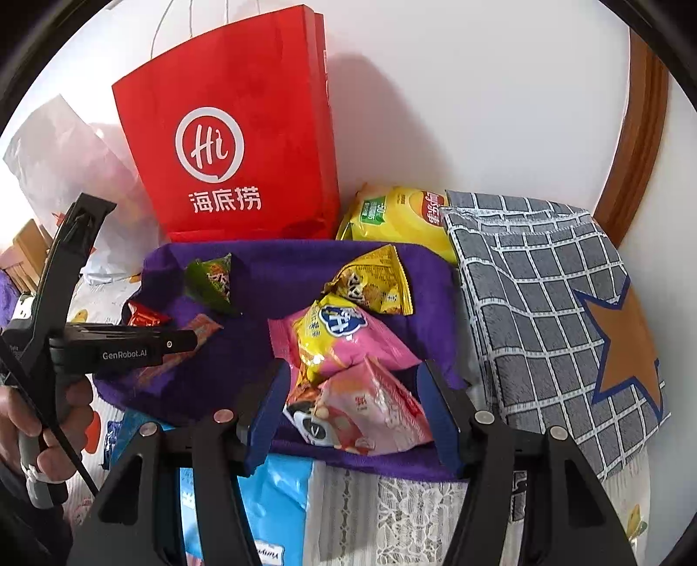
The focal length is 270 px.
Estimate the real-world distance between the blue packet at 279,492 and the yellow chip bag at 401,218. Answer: Close to 28.0 centimeters.
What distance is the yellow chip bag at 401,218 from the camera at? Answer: That's 29.1 centimeters.
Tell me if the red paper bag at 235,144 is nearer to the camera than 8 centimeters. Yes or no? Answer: no
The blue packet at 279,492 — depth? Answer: I'd say 11.2 centimeters.
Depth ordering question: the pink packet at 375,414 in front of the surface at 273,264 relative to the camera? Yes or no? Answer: yes
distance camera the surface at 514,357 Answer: Somewhere near 16.7 centimeters.
